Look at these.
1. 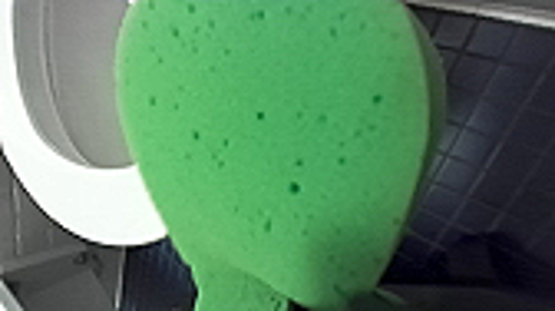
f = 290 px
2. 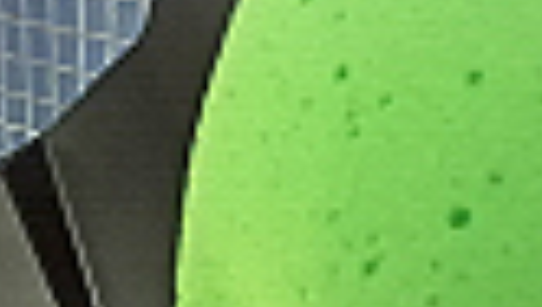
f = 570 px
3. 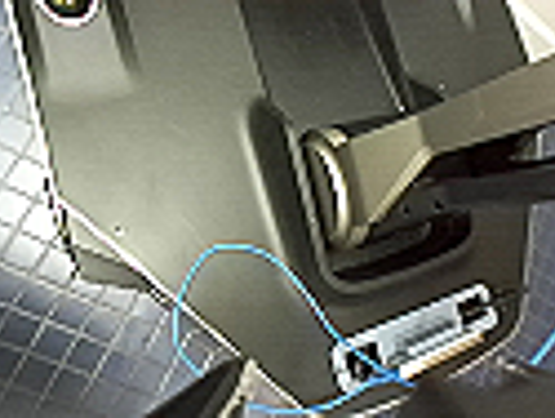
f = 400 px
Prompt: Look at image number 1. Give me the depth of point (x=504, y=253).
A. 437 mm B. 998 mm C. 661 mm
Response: A.

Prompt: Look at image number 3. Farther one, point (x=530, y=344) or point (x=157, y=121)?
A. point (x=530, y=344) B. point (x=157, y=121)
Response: A.

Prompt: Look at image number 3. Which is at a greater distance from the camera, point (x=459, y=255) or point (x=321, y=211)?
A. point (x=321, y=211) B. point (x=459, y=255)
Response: B.

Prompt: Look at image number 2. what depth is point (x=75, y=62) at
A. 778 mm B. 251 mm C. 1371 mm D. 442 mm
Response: A.

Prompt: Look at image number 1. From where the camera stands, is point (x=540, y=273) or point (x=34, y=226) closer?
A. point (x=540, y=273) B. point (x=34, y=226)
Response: A.

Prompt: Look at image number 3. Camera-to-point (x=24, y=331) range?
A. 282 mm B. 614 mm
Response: B.

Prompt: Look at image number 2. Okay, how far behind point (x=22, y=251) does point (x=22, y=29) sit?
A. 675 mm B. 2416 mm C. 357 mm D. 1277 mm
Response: C.

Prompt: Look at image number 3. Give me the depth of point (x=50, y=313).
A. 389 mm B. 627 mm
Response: B.

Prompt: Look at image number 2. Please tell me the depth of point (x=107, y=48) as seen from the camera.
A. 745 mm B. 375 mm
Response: A.

